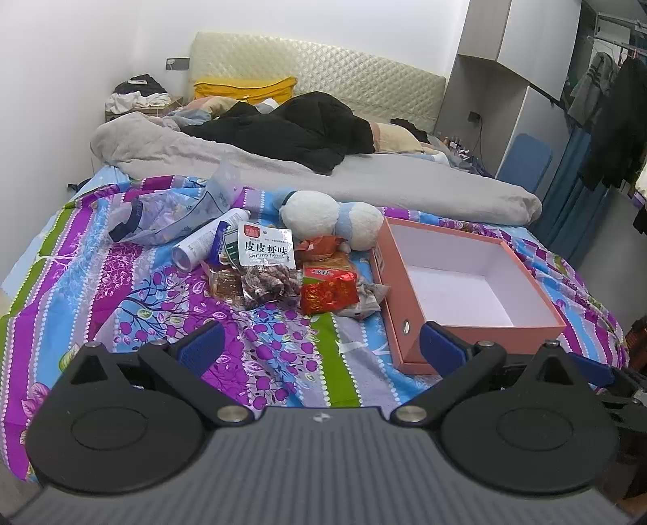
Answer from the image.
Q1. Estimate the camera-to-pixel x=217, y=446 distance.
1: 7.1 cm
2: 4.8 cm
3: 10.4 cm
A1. 2: 4.8 cm

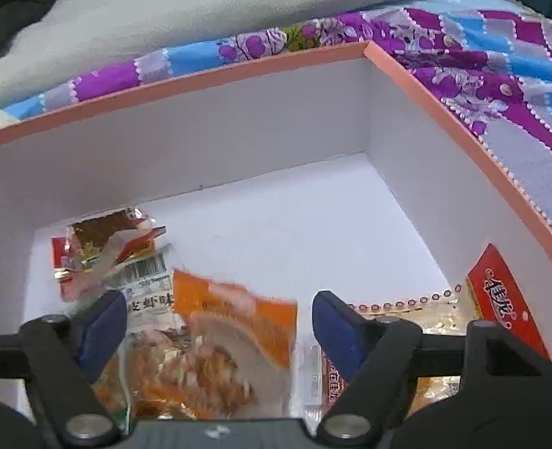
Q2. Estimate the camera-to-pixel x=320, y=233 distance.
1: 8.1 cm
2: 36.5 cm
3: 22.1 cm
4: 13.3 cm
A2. 2: 36.5 cm

